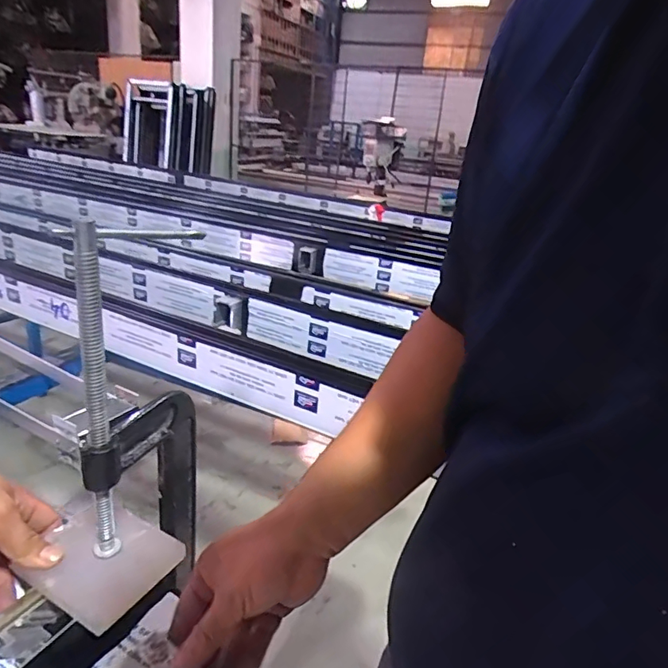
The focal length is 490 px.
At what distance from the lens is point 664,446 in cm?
16.8

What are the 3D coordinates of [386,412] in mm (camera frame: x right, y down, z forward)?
(44, 64, 406)

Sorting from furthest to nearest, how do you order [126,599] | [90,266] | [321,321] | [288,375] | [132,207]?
1. [132,207]
2. [321,321]
3. [288,375]
4. [126,599]
5. [90,266]

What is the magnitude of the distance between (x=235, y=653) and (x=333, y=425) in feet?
1.38

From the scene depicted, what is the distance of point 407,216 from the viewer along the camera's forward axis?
2304 mm

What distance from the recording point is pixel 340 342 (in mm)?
1004

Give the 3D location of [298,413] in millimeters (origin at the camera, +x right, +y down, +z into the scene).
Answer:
(-57, 128, 800)

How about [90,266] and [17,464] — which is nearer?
[90,266]

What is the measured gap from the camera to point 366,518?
0.40m

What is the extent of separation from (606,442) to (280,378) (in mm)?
638

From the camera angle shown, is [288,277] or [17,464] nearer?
[288,277]

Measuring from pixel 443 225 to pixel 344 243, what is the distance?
874 mm

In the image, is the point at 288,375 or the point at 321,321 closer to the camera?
the point at 288,375

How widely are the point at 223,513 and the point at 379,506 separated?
1456 mm

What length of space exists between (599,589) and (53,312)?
1.11 meters

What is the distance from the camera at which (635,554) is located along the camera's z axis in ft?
0.59

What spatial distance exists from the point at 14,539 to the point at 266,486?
153.9cm

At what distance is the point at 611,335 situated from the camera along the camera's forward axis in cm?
18.8

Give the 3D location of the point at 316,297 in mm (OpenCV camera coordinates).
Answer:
(-41, -89, 1188)

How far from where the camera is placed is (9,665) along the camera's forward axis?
33.7cm

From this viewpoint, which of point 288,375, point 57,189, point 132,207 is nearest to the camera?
point 288,375

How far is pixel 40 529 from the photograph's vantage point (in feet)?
1.45

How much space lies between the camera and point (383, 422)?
40.4 cm
